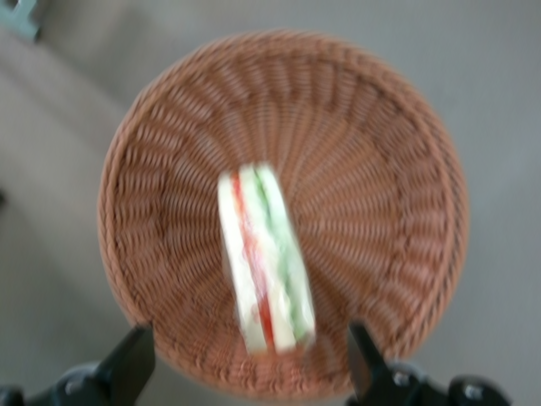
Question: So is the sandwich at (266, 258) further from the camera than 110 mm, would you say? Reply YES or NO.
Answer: YES

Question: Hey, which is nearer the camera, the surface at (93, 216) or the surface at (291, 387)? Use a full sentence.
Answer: Comparing the surface at (93, 216) and the surface at (291, 387), the smaller distance from the camera belongs to the surface at (291, 387).

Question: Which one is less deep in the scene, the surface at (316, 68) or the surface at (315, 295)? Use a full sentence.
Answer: Between the surface at (316, 68) and the surface at (315, 295), the one more in the foreground is the surface at (316, 68).

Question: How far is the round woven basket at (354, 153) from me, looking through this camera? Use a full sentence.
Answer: From the viewpoint of this photo, the round woven basket at (354, 153) is 287 mm away.

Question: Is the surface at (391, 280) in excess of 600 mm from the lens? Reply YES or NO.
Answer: NO

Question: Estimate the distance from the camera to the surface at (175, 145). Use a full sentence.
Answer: Seen from the camera, the surface at (175, 145) lies at a depth of 298 mm.

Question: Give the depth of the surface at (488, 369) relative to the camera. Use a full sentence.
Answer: The surface at (488, 369) lies at roughly 309 mm from the camera.

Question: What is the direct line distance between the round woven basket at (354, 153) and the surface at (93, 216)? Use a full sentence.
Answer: The surface at (93, 216) lies at a distance from the round woven basket at (354, 153) of about 263 mm.

